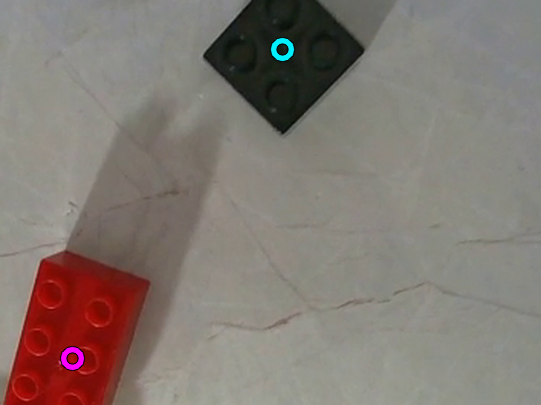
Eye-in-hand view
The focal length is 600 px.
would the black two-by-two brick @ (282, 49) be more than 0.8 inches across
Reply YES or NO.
YES

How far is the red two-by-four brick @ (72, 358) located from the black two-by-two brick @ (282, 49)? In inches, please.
4.3

